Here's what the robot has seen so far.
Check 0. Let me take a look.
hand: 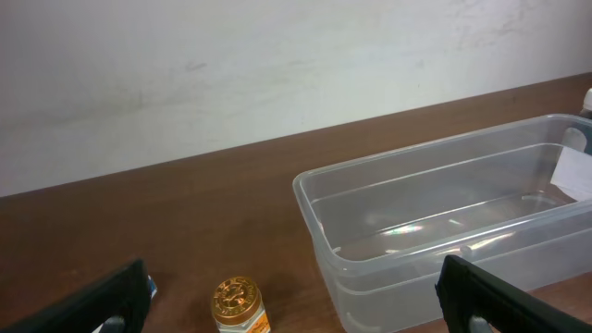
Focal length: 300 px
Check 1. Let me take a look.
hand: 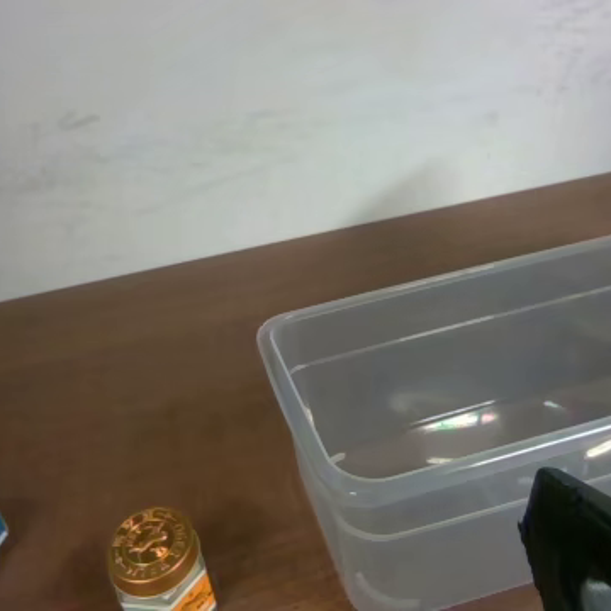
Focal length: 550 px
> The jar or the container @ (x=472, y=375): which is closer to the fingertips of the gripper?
jar
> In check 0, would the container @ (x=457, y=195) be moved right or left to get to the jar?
left
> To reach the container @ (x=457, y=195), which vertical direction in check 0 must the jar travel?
up
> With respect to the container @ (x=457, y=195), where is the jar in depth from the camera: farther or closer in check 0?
closer
